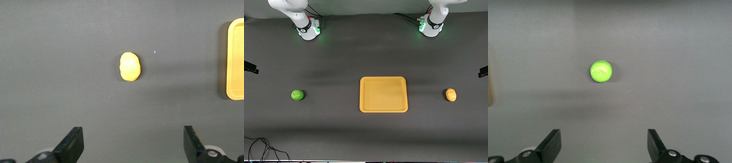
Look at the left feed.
The estimated width of the potato seen at [130, 67] is 7 cm.
Measured point to point, the potato seen at [130, 67] and the tray seen at [233, 58] are 34 cm apart.
